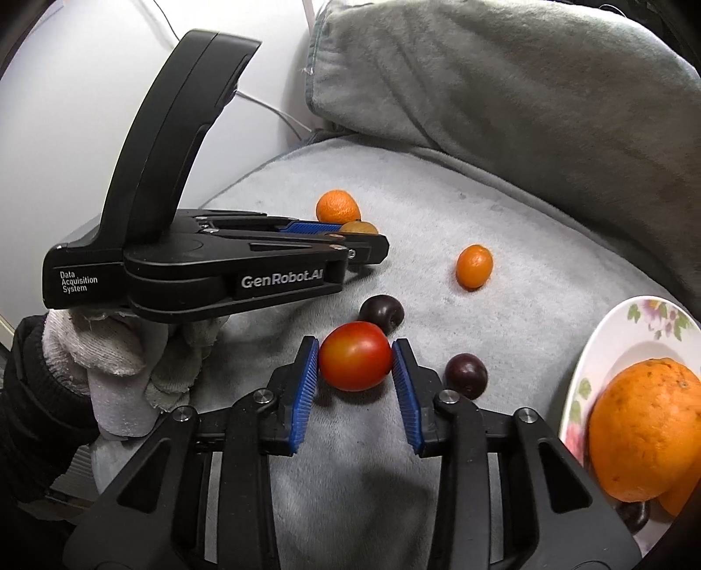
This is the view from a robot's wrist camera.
Depth to the spot at (172, 355), please. In centimetres, please. Roughly is fine. Spell it out.
Eleven centimetres
Please estimate how far the spot at (382, 238) lies from the red tomato at (355, 356). In centimetres, please. Roughly is fine. Spell it out.
Eight centimetres
Let me know the depth of the red tomato at (355, 356). In centimetres, please. Roughly is fine. Spell it out.
Eleven centimetres
How far back from the lens is the spot at (230, 197) (centimetres)? Roughly is fine. Spell it out.
Thirty centimetres
The spot at (311, 272) is less than 19 centimetres from camera, true?
Yes
What's the camera depth reading for the spot at (203, 237) (centimetres)? Roughly is fine. Spell it out.
Nine centimetres
Find the distance between the spot at (172, 355) and the spot at (311, 272). In centimetres, please. Roughly is fine. Spell it out.
Nine centimetres
What depth would a depth sensor at the camera report for the spot at (382, 238) (centimetres)? Roughly is fine. Spell it out.
Seventeen centimetres
